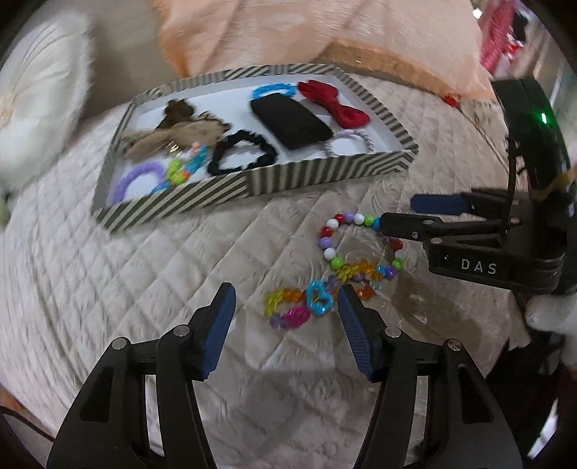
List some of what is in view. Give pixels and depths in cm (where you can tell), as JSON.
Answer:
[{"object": "striped tray", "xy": [325, 173], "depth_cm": 18.9}, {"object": "round-bead bracelet", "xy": [328, 247]}, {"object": "translucent plastic charm bracelet", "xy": [307, 301]}]

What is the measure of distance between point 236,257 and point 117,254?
11.6 cm

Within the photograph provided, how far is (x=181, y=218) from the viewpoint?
0.180 meters

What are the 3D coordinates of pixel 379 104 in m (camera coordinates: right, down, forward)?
(0.120, -0.168, 0.231)

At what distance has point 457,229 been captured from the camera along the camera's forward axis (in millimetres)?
100

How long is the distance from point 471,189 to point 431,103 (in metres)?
0.345

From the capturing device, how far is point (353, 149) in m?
0.228

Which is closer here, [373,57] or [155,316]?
[155,316]

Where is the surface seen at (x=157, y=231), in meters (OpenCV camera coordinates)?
(-0.113, -0.004, 0.173)

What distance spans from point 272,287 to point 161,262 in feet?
0.304

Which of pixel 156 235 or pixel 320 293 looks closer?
pixel 320 293

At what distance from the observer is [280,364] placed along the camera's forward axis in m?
0.129

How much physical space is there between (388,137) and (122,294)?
0.322 m

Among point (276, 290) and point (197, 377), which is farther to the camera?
point (276, 290)

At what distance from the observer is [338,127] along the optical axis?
0.245 meters

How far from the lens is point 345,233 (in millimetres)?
180

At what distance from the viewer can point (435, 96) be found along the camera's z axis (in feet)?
1.260

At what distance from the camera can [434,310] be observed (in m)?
0.147
